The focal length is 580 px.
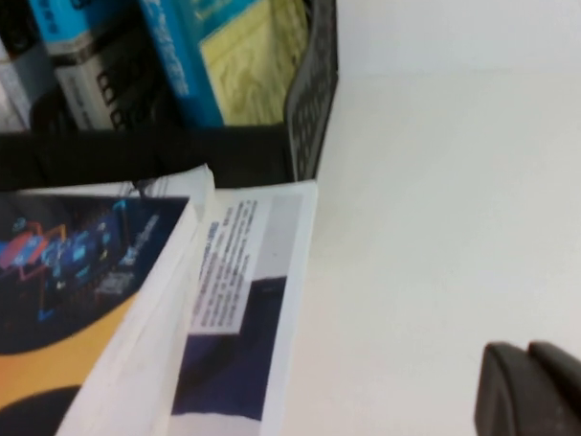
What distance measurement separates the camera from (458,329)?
30.9cm

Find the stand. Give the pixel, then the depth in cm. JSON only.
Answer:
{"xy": [314, 92], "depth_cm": 42.5}

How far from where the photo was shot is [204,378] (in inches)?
10.02

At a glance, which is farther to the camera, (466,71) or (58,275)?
(466,71)

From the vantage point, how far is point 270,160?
13.62 inches

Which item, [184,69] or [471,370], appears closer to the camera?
[471,370]

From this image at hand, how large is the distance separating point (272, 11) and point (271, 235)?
0.21 m

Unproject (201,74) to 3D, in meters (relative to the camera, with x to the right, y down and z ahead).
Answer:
(-0.055, -0.089, 0.365)

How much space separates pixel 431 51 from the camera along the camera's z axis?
1.781 feet

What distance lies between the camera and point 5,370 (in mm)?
231

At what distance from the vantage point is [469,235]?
0.37 meters

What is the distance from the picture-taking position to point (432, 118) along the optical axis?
1.601 feet

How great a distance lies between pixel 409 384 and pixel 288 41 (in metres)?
0.30

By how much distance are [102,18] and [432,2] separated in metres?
0.28

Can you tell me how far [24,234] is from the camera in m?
0.30

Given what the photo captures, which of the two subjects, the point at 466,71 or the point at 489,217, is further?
the point at 466,71

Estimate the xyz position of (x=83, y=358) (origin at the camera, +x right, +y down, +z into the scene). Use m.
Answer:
(-0.082, 0.056, 0.230)

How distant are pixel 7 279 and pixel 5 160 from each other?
129 mm
